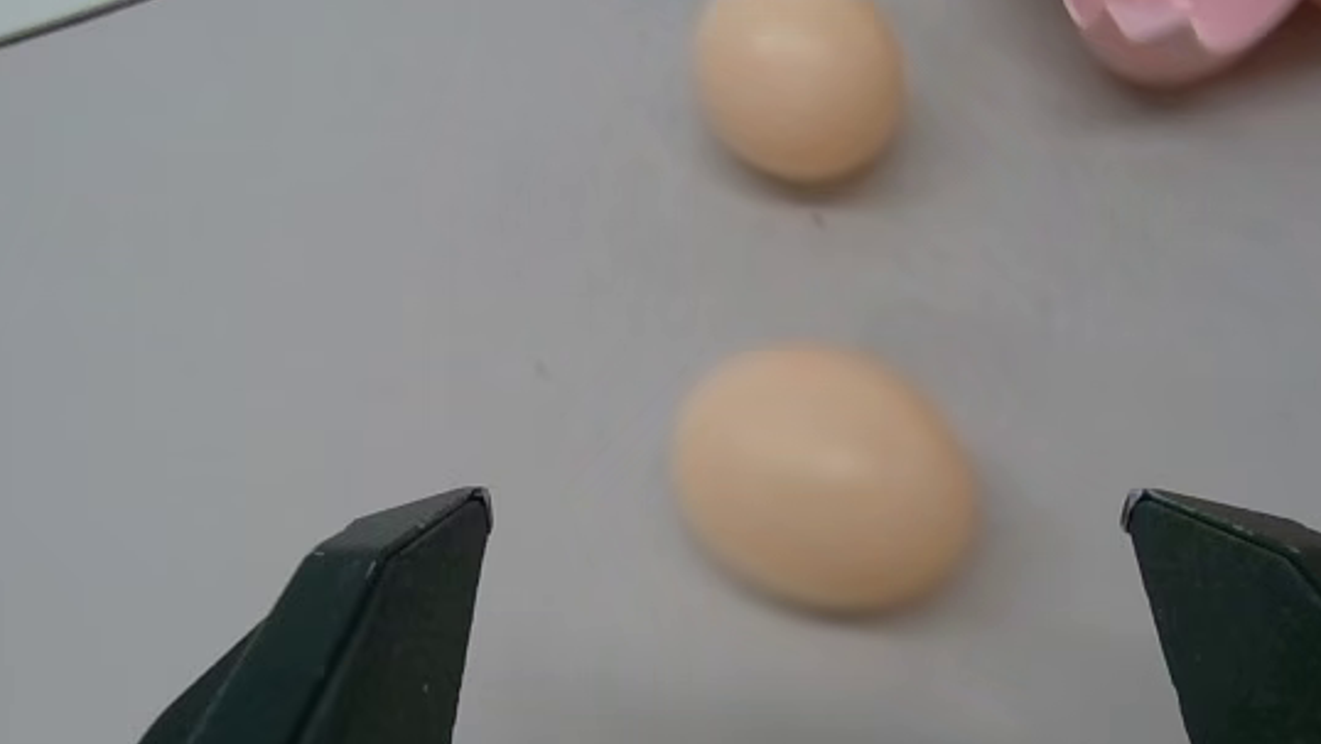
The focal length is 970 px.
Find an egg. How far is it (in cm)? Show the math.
Position in the image: (823, 480)
Endpoints: (674, 480), (976, 480)
Span in the image = 976 - 674 = 302 px
True span ≈ 4.6 cm
Depth = focal length · true span / span in the image = 970 · 4.6 / 302 = 14.8 cm
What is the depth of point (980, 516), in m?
0.159
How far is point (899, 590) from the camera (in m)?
0.146
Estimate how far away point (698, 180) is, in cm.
21.0
